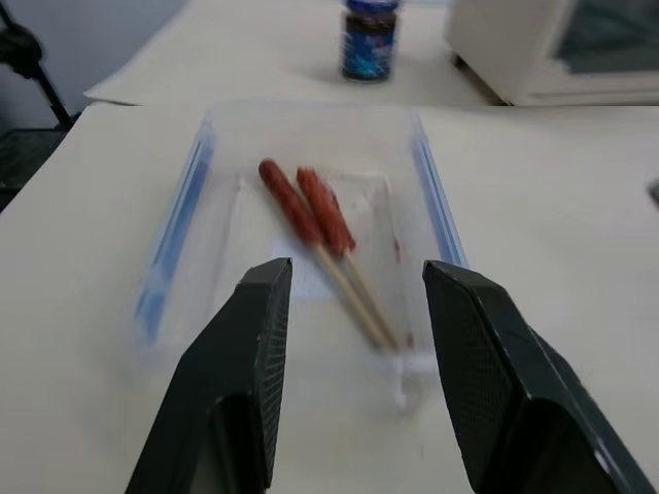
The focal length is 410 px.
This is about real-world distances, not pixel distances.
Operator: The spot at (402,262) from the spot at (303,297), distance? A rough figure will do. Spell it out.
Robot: three inches
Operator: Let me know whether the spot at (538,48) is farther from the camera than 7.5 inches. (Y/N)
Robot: Y
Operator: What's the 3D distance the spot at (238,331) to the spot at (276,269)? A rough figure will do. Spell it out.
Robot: one inch
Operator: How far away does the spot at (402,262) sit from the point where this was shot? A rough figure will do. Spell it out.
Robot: ten inches
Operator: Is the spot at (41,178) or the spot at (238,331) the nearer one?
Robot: the spot at (238,331)
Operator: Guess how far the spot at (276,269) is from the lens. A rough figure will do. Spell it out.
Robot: three inches
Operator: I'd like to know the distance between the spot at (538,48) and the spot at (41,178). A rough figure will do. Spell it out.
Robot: seventeen inches
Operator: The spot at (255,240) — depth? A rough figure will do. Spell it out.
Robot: eleven inches
